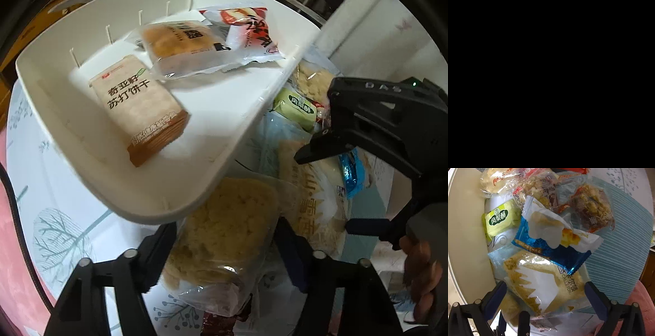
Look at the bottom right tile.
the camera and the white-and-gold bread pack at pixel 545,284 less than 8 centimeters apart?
no

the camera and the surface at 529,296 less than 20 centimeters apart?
yes

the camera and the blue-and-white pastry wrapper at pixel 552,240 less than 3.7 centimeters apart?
no

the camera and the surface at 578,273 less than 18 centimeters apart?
yes

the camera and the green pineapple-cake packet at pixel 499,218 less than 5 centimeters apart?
no

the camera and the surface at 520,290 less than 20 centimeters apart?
yes

